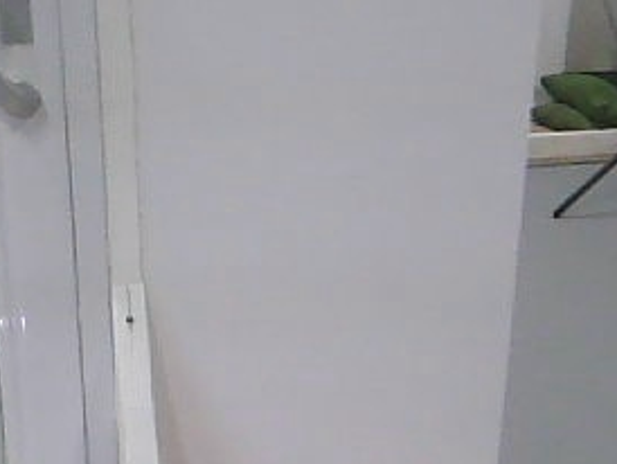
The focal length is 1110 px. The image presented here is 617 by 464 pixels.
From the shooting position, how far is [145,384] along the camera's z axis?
40.67 inches

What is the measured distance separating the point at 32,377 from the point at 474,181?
0.465 metres

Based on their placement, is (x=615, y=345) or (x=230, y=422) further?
(x=615, y=345)

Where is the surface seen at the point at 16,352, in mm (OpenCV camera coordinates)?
(-275, 114, 1045)

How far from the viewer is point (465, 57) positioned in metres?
1.060

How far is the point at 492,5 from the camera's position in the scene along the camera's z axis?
1051 millimetres

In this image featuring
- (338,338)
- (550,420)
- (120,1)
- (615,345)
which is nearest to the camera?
(120,1)

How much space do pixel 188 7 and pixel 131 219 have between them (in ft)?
0.652

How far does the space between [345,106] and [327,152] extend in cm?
4.5

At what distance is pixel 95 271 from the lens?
1034mm

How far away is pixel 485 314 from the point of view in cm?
115.1

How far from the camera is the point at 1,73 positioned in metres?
0.915

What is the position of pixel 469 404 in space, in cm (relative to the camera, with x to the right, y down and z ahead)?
(17.0, 18.2, 118.2)

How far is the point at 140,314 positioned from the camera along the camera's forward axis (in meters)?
1.046

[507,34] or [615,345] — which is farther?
[615,345]

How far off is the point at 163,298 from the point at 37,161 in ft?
0.598

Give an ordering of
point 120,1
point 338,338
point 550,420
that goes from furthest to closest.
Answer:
point 550,420 → point 338,338 → point 120,1

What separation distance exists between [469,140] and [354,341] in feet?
0.752

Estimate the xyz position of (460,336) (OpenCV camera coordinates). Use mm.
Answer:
(156, 108, 1153)

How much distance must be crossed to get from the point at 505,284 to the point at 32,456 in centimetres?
50.1

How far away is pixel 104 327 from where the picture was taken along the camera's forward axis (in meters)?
1.056

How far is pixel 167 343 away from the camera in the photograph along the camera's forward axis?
1.086 m
